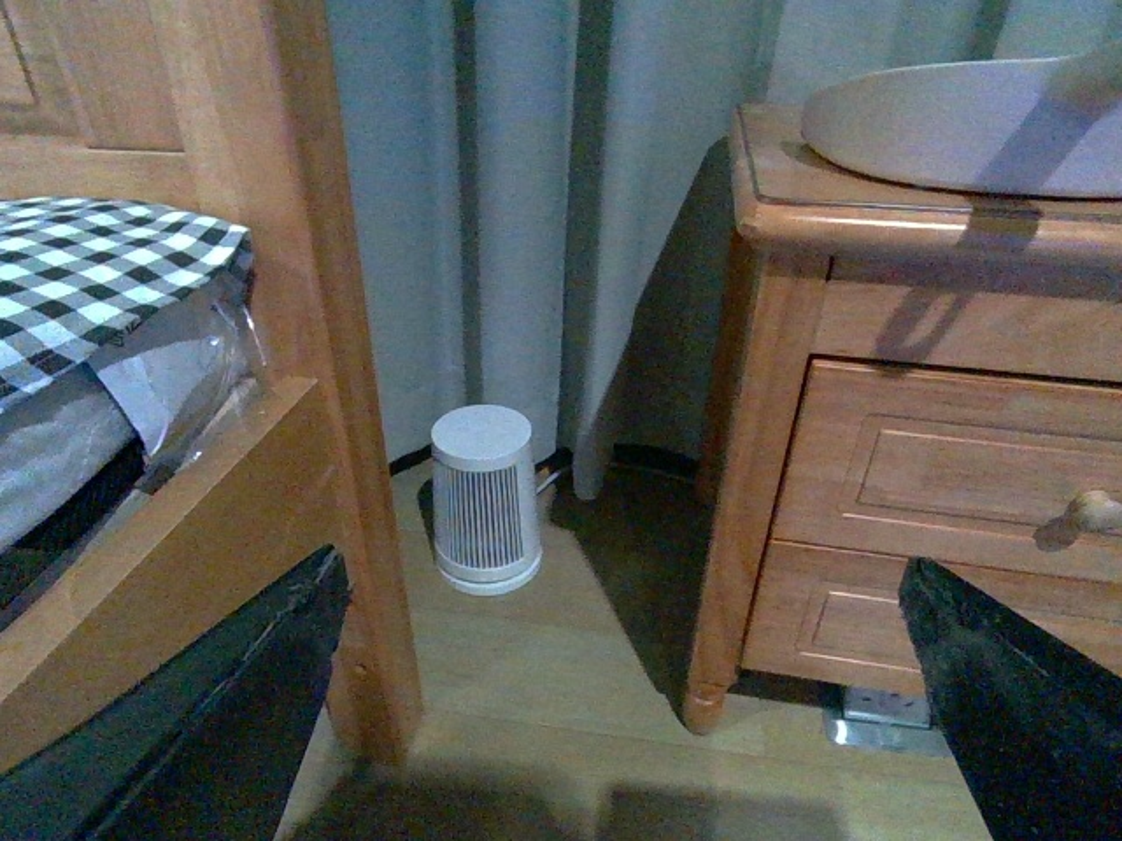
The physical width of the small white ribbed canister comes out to 120 mm.
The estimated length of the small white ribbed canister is 225 mm.
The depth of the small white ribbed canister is 782 mm.
